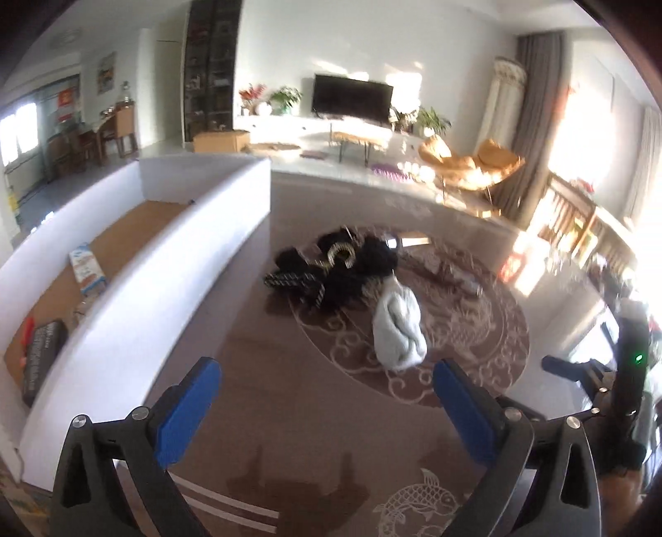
Question: Distance of the brown patterned tabletop at x=289, y=392 from camera < 10 inches? Answer yes or no.
Answer: yes

Question: What is the depth value of the pale rolled cloth at x=397, y=326? [inches] A rough figure will do.
Answer: I'd estimate 9 inches.

Question: How far back from the lens is the white-walled box at x=136, y=297? [inches] A rough figure will do.
Answer: 6 inches or so.

Question: Can you tell how far the spot at pixel x=287, y=431 is from the camera? [inches] A rough figure will do.
Answer: Looks like 7 inches.

Question: At what distance from the camera does the spot at pixel x=494, y=99 appear? [inches] A rough figure will do.
Answer: Its depth is about 66 inches.

Question: Estimate the distance from the camera to the spot at pixel x=153, y=349. [inches] A rough figure will do.
Answer: Somewhere near 8 inches.

